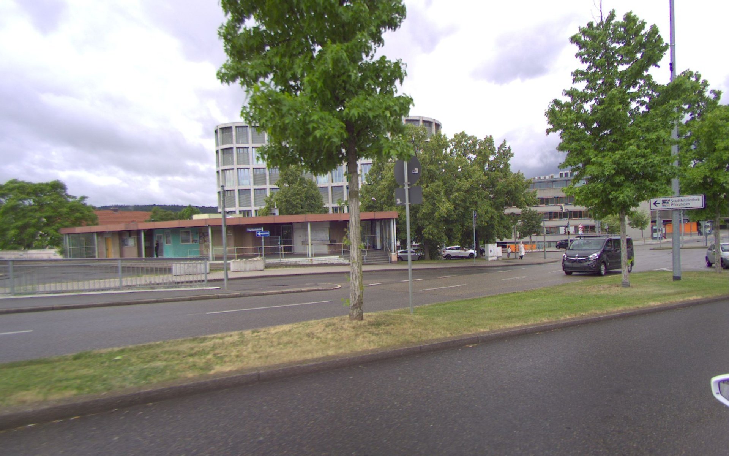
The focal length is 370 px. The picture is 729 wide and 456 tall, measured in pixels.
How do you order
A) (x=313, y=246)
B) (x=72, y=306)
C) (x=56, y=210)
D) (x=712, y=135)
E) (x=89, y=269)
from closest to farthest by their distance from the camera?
(x=72, y=306)
(x=89, y=269)
(x=712, y=135)
(x=313, y=246)
(x=56, y=210)

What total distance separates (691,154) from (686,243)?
1568 inches

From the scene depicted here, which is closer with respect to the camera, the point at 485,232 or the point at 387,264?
the point at 387,264

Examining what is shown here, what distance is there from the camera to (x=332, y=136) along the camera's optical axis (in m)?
4.39

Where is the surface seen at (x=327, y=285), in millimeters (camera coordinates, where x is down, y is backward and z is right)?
(2047, -14687, -1547)

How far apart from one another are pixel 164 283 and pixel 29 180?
4385 centimetres

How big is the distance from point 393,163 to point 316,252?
2184 centimetres

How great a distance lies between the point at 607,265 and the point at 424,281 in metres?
11.2

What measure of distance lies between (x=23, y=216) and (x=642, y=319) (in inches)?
2014

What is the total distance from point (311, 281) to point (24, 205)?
40436 mm

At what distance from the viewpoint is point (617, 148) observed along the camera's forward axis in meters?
10.5

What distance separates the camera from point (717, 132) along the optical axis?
14103mm

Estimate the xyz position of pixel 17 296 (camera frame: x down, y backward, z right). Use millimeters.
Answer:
(1693, -10060, -9411)

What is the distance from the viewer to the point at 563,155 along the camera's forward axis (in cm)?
1120

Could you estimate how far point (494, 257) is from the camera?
3148 cm

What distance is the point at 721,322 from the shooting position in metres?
6.52

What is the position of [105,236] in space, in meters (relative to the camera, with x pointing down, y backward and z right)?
(0.56, -35.87, -25.09)

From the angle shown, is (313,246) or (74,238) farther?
(74,238)

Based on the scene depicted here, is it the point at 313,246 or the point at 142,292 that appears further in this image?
the point at 313,246

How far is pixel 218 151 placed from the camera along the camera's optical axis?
2651 inches

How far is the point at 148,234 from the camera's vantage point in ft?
115

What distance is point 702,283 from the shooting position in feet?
35.7

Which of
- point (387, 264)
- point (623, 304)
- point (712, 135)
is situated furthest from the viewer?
point (387, 264)
